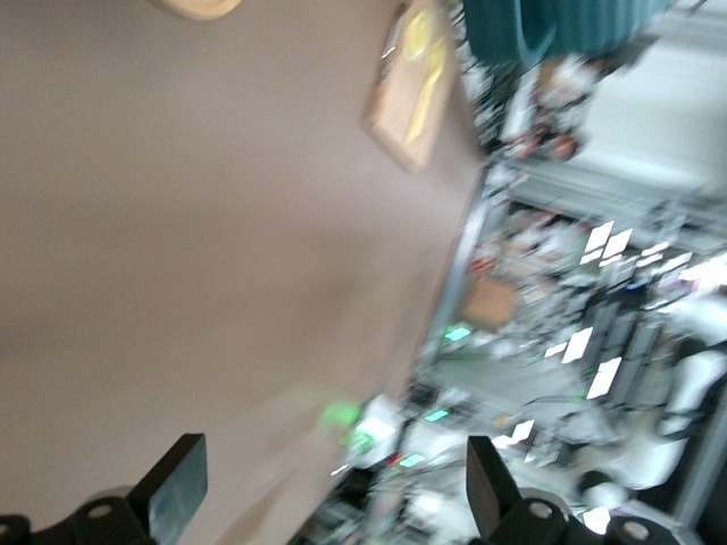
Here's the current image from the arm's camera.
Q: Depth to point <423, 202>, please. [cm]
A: 113.1 centimetres from the camera.
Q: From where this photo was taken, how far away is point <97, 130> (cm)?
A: I'd estimate 27.2 centimetres.
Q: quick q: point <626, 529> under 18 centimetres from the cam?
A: Yes.
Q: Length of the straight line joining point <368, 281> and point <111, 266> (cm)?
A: ~63.3 centimetres
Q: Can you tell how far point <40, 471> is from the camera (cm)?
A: Roughly 32.0 centimetres.
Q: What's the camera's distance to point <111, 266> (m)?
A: Point <111, 266> sits about 0.317 metres away.
